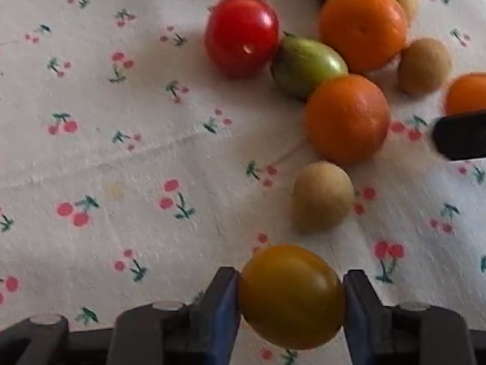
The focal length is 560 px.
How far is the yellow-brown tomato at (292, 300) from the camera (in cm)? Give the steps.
True span ≈ 2.9 cm
Edges: (292, 244), (292, 350)
Apparent span = 350 − 244 = 106 px
Distance from the camera = focal length × true span ÷ apparent span = 560 × 2.9 ÷ 106 = 15.3 cm
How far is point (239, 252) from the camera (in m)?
0.217
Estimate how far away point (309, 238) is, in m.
0.223
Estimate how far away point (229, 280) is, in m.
0.136
